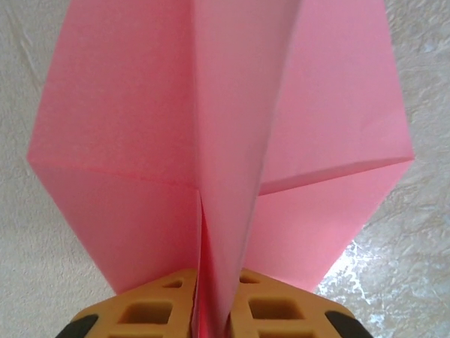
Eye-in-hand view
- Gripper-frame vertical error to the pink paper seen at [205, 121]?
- Up: 0.049 m.
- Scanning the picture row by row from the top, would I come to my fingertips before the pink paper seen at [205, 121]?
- No.
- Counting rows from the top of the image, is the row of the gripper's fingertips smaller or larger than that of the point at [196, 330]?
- Smaller.
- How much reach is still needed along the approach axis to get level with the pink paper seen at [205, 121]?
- 0.008 m.
